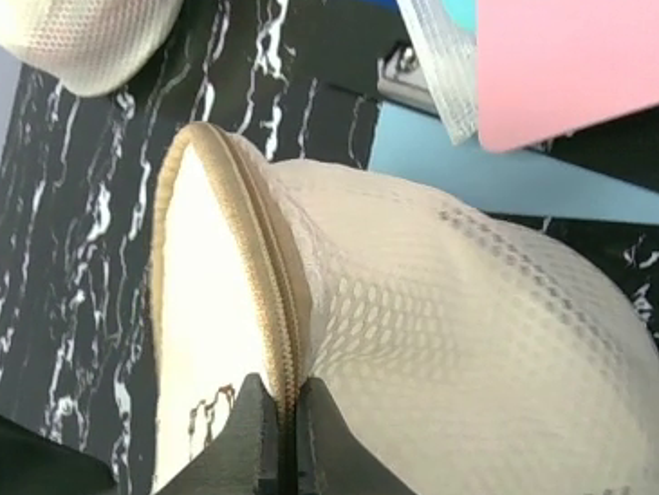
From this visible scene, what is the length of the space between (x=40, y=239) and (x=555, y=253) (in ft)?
1.555

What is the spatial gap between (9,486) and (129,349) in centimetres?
14.4

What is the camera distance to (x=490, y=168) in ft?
0.893

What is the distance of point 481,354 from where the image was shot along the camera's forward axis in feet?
0.562

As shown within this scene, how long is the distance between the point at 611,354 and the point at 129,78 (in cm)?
39.3

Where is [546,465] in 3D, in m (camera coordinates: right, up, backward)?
(0.052, -0.052, -0.169)

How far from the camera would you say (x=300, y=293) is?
137mm

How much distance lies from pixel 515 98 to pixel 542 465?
0.425 feet

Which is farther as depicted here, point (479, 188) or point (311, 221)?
point (479, 188)

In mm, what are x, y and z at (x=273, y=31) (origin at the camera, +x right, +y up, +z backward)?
(-31, 117, -395)

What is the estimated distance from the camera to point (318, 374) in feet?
0.472

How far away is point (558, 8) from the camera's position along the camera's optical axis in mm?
242

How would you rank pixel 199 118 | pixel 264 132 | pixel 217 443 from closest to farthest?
pixel 217 443 → pixel 264 132 → pixel 199 118

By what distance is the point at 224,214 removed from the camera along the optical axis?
0.144 meters

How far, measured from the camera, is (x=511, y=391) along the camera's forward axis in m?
0.172

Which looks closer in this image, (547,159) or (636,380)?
(636,380)

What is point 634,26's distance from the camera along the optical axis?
221 millimetres

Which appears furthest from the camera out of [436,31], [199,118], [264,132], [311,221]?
[199,118]

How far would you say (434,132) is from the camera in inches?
11.61

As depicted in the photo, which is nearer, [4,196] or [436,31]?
[436,31]

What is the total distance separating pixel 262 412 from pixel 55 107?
55.3 centimetres

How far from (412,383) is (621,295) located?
9.8 cm

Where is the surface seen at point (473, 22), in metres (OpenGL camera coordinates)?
(0.054, 0.084, -0.275)
